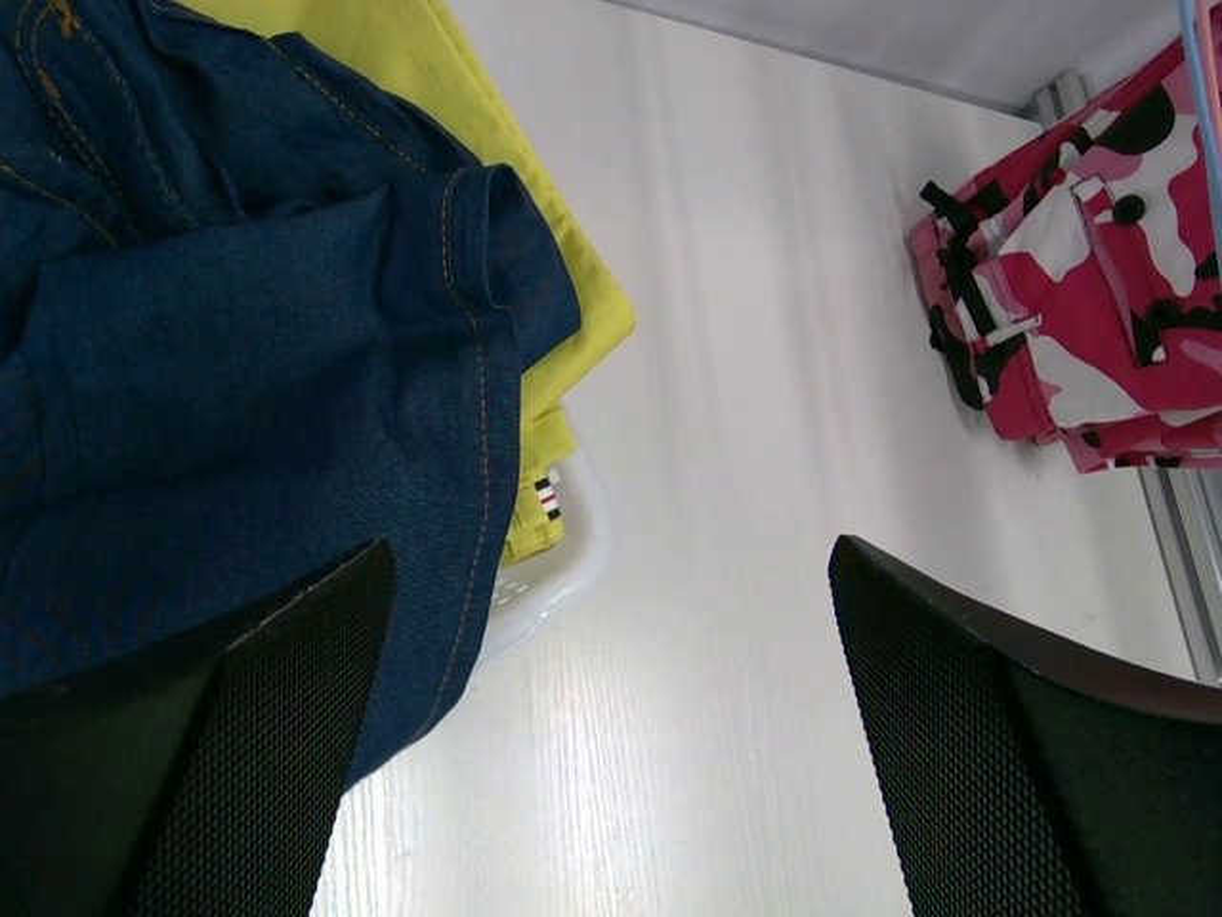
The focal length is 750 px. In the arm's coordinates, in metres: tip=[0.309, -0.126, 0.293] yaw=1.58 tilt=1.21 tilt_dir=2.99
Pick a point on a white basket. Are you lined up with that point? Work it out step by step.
White basket: pixel (541, 583)
Spot straight below the gripper: (458, 618)
Error right in the image: about 0.042 m
Error up in the image: about 0.020 m
Image right, in the arm's axes = (cos(yaw), sin(yaw)) = (cos(1.58), sin(1.58)) = (-0.009, 1.000)
Image up, in the arm's axes = (-sin(yaw), cos(yaw)) = (-1.000, -0.009)
Move = error right * image right + error up * image up = 0.042 * (-0.009, 1.000) + 0.020 * (-1.000, -0.009) = (-0.020, 0.042) m
Target = tip + move = (0.309, -0.126) + (-0.020, 0.042) = (0.289, -0.084) m
Length of the move = sqrt((-0.020)^2 + 0.042^2) = 0.047 m
Lined up (within 0.02 m)? 0.047 >= 0.02, so no
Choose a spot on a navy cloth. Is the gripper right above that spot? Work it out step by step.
Navy cloth: pixel (277, 306)
Spot straight below the gripper: (458, 618)
Error right in the image: about -0.076 m
Error up in the image: about 0.112 m
Image right, in the arm's axes = (cos(yaw), sin(yaw)) = (cos(1.58), sin(1.58)) = (-0.009, 1.000)
Image up, in the arm's axes = (-sin(yaw), cos(yaw)) = (-1.000, -0.009)
Move = error right * image right + error up * image up = -0.076 * (-0.009, 1.000) + 0.112 * (-1.000, -0.009) = (-0.111, -0.077) m
Target = tip + move = (0.309, -0.126) + (-0.111, -0.077) = (0.198, -0.203) m
Length of the move = sqrt((-0.111)^2 + (-0.077)^2) = 0.135 m
Lined up (within 0.02 m)? 0.135 >= 0.02, so no
